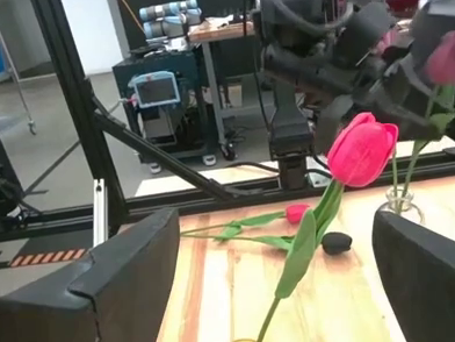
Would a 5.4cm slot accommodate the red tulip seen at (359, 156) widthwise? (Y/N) Y
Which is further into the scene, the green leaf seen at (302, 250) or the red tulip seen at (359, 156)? the green leaf
